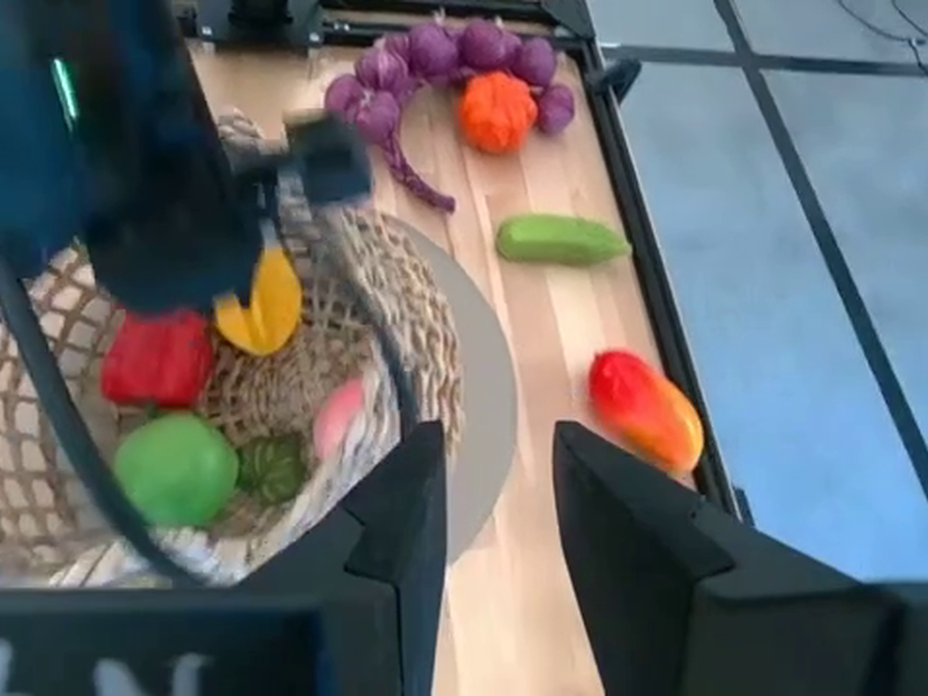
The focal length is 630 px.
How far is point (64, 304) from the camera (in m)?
0.472
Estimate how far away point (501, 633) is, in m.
0.490
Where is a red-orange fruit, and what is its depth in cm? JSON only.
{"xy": [644, 405], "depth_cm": 53.3}
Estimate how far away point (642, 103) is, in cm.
195.1
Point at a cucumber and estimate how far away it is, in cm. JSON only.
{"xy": [563, 240], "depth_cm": 59.9}
